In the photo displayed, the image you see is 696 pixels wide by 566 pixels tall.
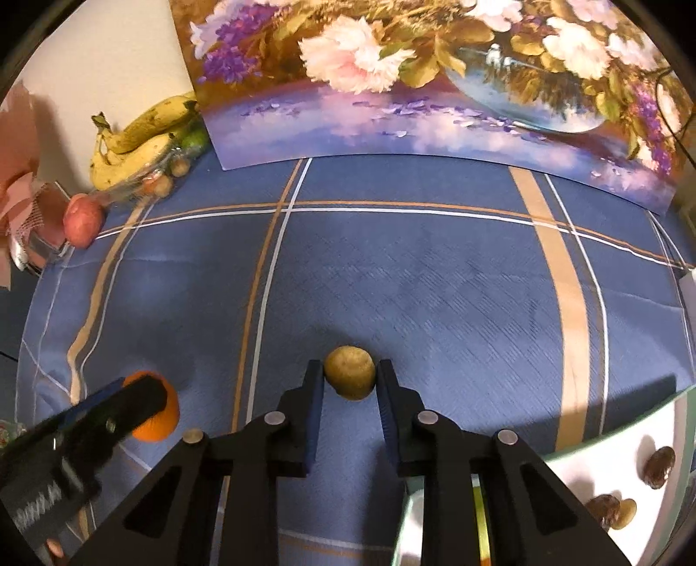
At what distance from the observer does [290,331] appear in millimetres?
156

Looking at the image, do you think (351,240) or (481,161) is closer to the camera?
(351,240)

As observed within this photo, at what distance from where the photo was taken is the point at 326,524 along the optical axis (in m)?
0.11

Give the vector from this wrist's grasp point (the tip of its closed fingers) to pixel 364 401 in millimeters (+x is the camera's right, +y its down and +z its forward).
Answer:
(8, 18, 6)

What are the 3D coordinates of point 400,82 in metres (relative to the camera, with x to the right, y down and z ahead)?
(0.042, -0.170, 0.155)

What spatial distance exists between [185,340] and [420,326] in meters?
0.16

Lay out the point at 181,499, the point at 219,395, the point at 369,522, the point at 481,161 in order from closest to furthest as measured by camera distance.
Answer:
the point at 181,499 → the point at 369,522 → the point at 219,395 → the point at 481,161

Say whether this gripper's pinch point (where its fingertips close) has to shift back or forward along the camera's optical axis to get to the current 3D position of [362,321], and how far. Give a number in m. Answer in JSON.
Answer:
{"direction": "forward", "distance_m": 0.023}

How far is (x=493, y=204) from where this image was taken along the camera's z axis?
175 mm

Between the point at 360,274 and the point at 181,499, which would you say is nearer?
the point at 181,499

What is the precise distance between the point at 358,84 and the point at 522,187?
16.2cm

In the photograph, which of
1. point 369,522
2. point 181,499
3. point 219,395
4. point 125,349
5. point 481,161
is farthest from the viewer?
point 481,161

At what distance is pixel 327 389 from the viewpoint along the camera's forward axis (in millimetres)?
141

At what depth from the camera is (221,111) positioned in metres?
0.18

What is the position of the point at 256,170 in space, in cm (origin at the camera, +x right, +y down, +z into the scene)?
(-8.8, -12.5, 22.8)

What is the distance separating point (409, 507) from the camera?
0.09 metres

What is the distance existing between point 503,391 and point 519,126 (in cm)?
21.3

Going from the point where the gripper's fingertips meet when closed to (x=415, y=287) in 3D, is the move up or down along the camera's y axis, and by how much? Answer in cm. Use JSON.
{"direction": "up", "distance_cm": 4.3}

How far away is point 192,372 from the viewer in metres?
0.15

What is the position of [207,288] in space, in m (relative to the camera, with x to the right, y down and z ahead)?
(-0.102, -0.008, 0.178)

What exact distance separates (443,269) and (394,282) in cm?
3.3

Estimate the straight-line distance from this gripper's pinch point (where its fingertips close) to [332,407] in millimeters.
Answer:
25

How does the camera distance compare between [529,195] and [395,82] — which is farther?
[529,195]

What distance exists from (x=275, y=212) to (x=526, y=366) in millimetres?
206

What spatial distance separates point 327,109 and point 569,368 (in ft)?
0.86

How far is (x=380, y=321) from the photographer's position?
0.15 meters

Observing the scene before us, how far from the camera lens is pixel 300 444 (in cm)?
7.0
